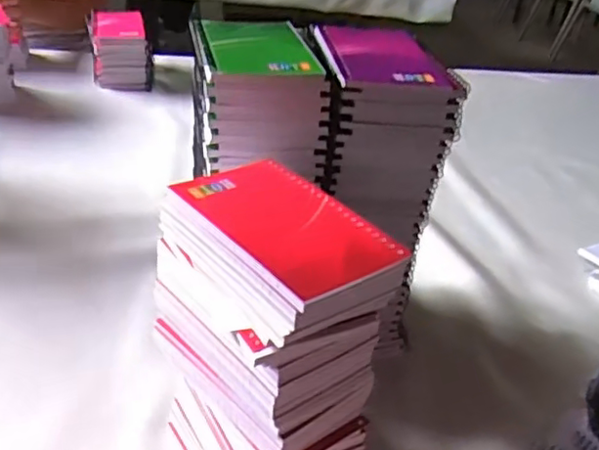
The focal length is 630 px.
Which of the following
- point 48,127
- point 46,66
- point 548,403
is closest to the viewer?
point 548,403

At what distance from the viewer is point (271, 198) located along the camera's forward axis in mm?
385

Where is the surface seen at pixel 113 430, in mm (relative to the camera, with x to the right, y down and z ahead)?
(-151, 167, 510)

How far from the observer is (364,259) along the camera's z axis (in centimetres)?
34.1

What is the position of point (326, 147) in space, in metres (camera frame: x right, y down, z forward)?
(0.020, -0.058, 0.469)

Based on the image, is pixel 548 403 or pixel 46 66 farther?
pixel 46 66

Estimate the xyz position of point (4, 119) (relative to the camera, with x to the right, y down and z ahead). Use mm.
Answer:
(-437, -155, 931)

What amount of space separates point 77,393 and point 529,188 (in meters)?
0.741

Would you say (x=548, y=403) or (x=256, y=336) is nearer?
(x=256, y=336)

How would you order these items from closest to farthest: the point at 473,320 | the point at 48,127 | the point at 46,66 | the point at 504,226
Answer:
the point at 473,320 → the point at 504,226 → the point at 48,127 → the point at 46,66

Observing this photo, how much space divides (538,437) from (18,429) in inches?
16.87

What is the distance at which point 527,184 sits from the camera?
3.265 ft

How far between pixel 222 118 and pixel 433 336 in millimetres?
337

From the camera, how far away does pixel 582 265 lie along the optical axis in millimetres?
763

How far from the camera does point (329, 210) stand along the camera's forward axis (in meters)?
0.378

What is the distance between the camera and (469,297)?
686 mm

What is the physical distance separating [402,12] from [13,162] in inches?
75.63

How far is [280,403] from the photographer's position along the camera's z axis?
0.349m

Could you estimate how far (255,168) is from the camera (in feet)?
1.357

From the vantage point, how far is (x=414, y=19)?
2.459 m

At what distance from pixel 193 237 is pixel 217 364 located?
0.082 metres

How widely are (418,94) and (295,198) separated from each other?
13.9cm
